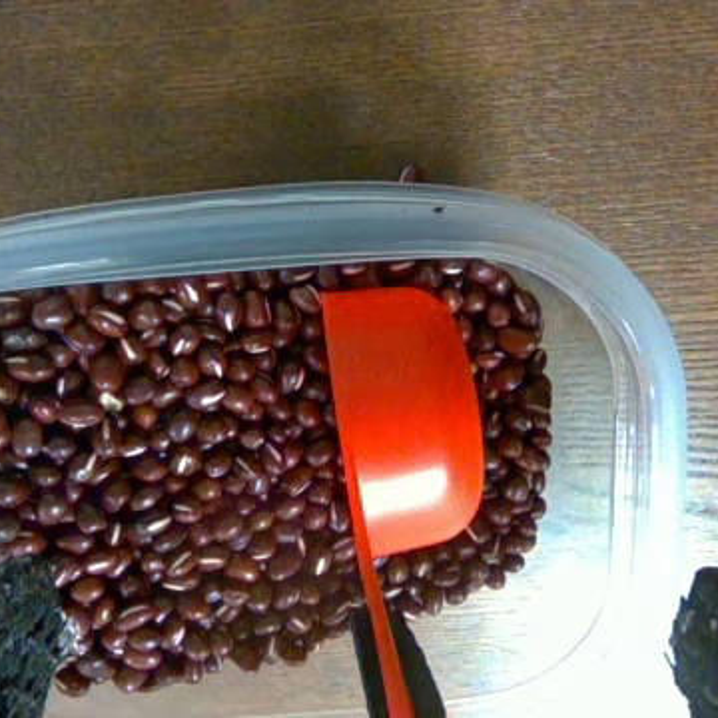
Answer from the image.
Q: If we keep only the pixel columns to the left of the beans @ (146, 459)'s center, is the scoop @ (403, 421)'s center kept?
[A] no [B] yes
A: A
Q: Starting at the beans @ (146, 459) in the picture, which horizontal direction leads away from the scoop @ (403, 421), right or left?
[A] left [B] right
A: A
